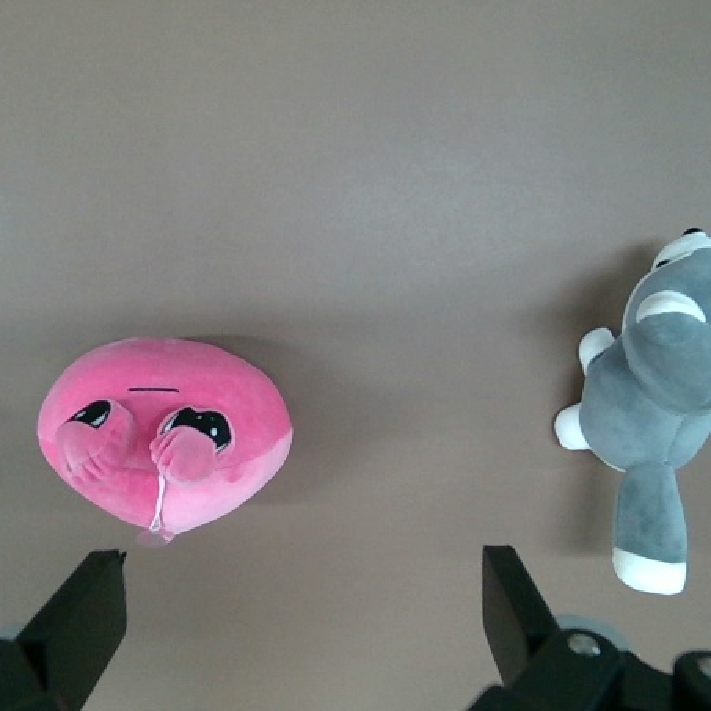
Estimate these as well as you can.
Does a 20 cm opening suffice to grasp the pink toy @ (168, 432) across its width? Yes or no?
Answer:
Yes
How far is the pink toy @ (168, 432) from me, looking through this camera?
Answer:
The pink toy @ (168, 432) sits about 0.368 m away.
